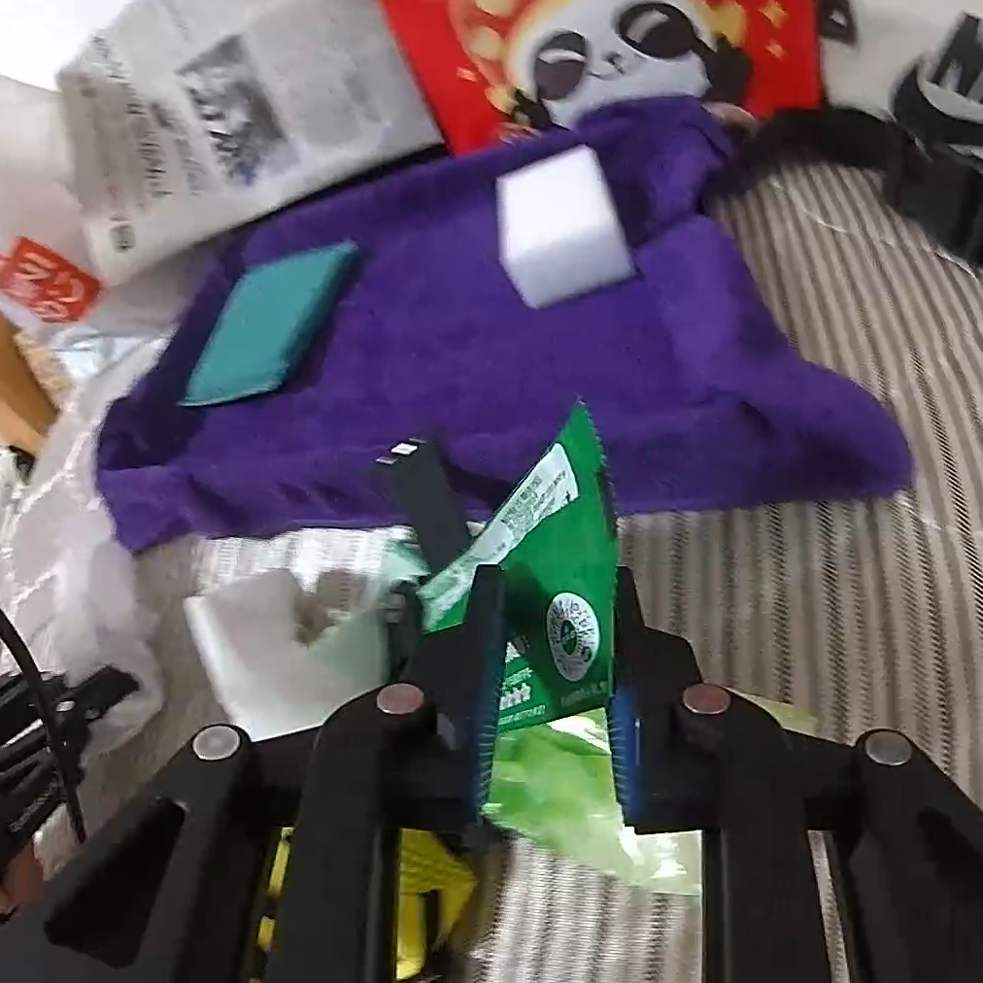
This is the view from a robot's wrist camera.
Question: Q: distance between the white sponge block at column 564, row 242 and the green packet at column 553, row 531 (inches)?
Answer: 6.6 inches

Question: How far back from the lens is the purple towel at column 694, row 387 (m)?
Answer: 0.178 metres

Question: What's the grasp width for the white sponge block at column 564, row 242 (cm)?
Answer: 5.3 centimetres

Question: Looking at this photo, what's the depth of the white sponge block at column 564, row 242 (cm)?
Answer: 24.3 centimetres

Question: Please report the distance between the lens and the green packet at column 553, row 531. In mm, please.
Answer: 106 millimetres

